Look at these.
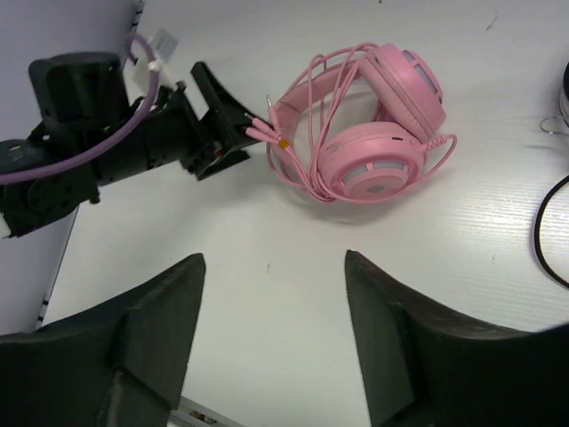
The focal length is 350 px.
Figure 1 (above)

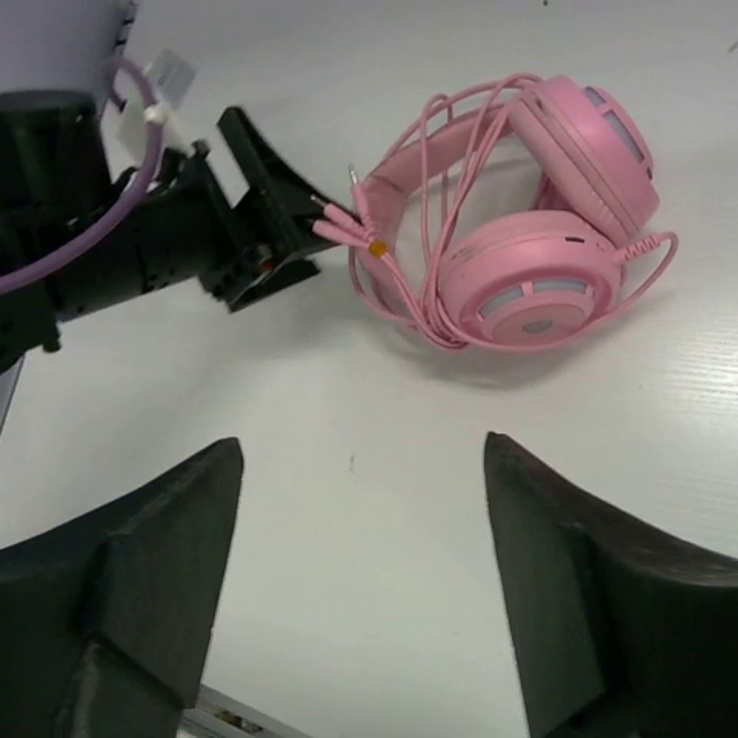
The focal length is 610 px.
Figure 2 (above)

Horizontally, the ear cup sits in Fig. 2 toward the right.
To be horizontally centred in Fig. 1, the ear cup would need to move left.
